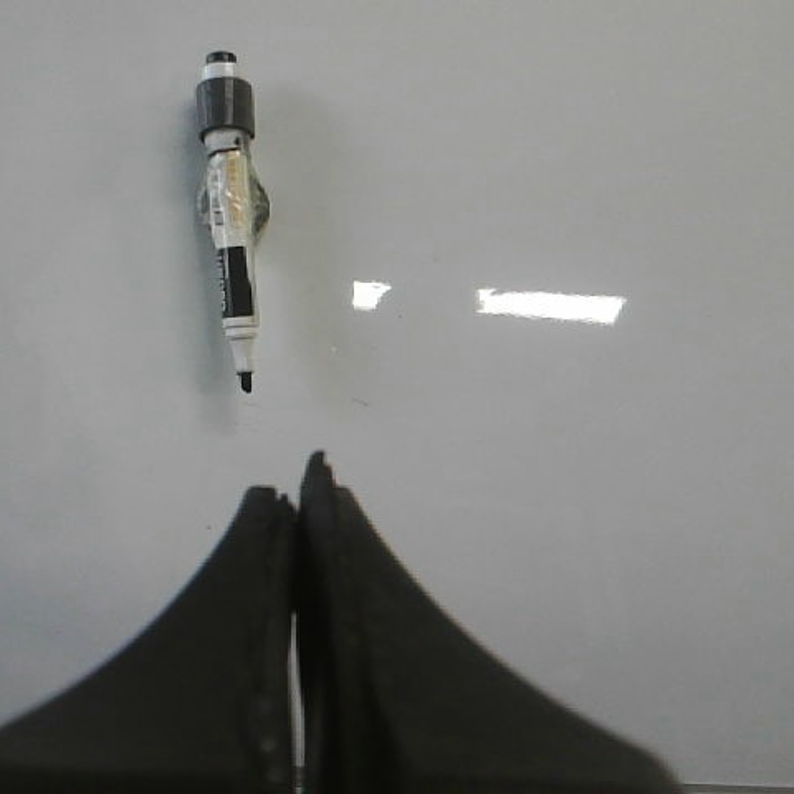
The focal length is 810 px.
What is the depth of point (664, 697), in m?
0.355
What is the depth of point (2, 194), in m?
0.352
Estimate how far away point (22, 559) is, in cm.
35.4
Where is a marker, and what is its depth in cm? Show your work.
Pixel: (230, 215)
Opposite edges: (211, 54), (254, 337)
Size in the image = √((254 − 211)² + (337 − 54)²) = 286 px
Physical size ≈ 11.5 cm
Depth = focal length × physical size ÷ size in the image = 810 × 11.5 ÷ 286 = 32.6 cm
